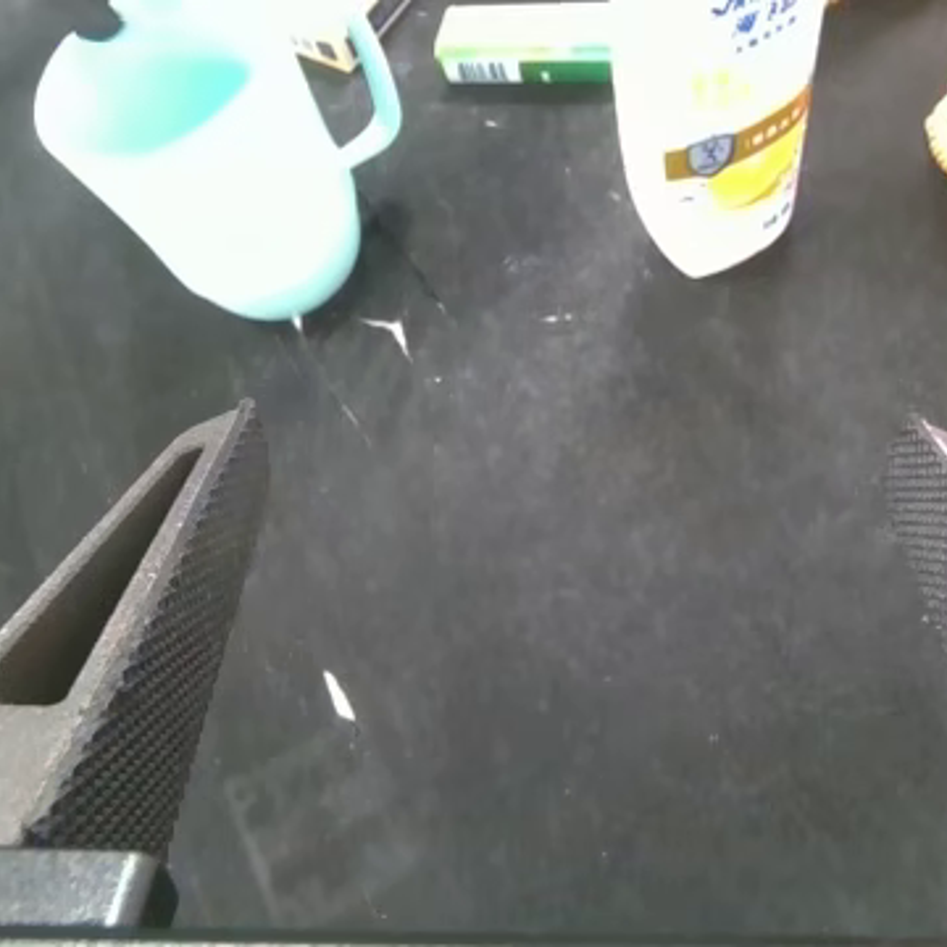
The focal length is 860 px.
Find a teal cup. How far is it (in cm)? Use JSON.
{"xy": [217, 159], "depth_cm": 25.0}
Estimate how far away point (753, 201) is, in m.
0.27
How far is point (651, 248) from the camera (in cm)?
31.0
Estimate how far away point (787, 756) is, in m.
0.23
